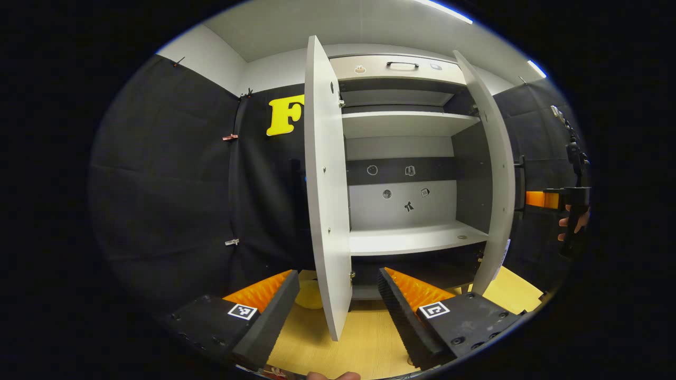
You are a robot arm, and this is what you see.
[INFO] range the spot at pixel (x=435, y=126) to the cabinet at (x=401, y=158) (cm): 23
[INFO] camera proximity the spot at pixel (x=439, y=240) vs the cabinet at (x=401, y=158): spot at pixel (x=439, y=240)
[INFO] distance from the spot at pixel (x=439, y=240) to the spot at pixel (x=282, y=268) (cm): 97
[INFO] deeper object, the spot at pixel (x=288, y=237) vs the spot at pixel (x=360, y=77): spot at pixel (x=288, y=237)
